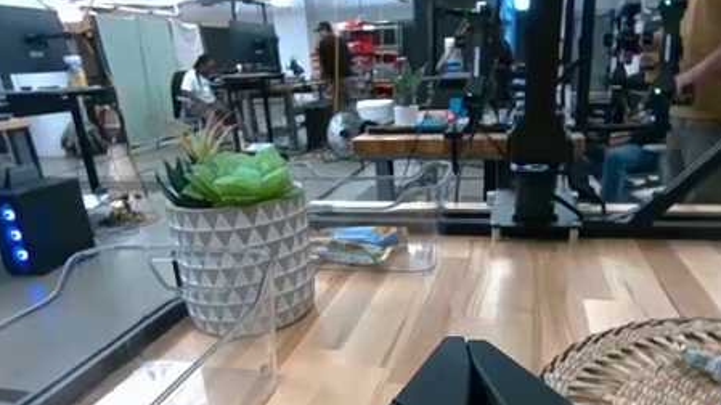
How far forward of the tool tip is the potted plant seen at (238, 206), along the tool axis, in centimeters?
35.7
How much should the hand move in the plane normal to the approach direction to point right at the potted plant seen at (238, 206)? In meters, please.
0.177 left, then 0.044 down
